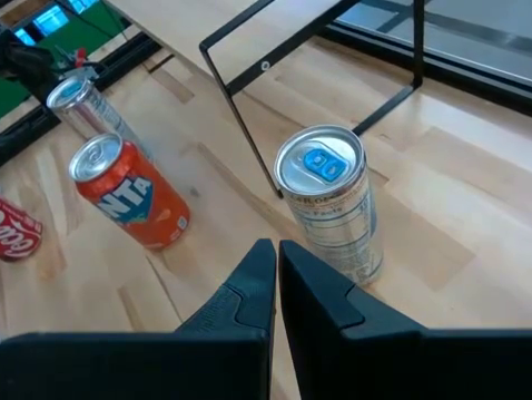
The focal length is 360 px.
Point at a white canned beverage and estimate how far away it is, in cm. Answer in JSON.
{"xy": [321, 162], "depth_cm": 20.4}
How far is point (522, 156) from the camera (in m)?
0.303
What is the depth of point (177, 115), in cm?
53.2
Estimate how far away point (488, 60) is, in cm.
144.3
